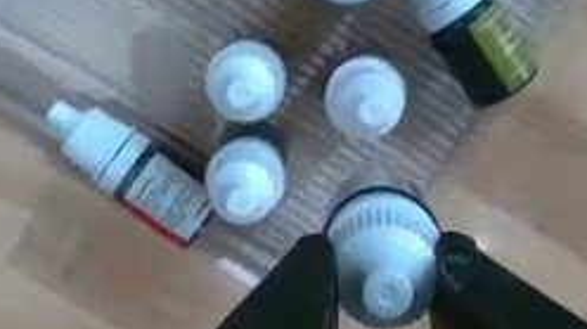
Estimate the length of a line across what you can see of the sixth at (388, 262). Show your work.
True span ≈ 2.0 cm
Edges: (372, 187), (403, 326)
Apparent span = sqrt((403 - 372)^2 + (326 - 187)^2) = 142 px
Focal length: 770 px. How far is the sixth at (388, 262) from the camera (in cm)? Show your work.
Distance = focal length * true span / apparent span = 770 * 2.0 / 142 = 10.8 cm
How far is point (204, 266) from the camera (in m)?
0.214
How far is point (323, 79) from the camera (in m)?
0.204
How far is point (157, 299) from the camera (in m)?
0.215
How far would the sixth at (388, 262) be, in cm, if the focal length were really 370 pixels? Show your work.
Distance = focal length * true span / apparent span = 370 * 2.0 / 142 = 5.2 cm
